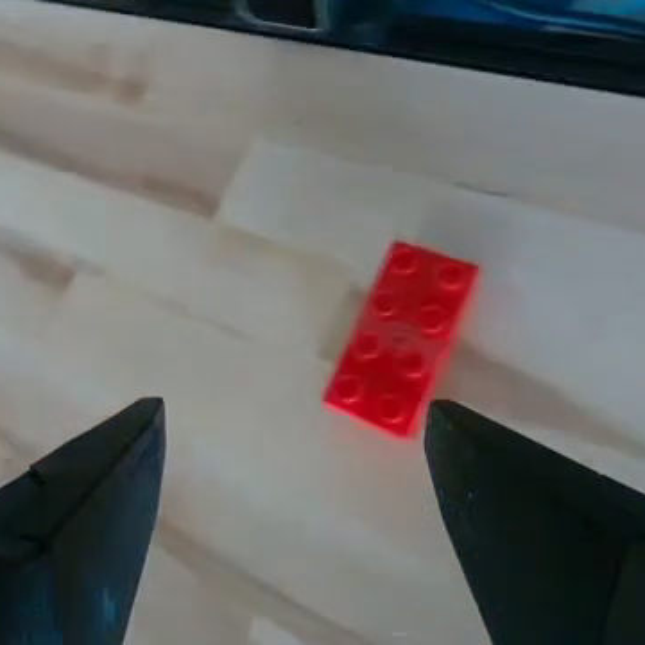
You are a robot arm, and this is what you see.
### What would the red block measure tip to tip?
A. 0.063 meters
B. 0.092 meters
A

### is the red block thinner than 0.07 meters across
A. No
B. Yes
B

